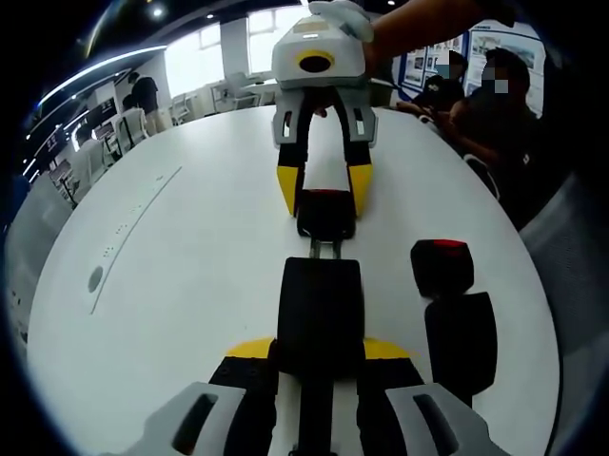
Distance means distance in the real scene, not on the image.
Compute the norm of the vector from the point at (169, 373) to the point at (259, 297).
100 mm
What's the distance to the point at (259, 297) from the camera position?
143 mm
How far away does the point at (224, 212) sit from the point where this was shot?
206 mm
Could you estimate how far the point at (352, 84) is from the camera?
132 mm
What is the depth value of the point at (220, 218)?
200 mm
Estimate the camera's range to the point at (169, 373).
98 mm
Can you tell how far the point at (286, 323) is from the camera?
97 mm
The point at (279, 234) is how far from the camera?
183 mm
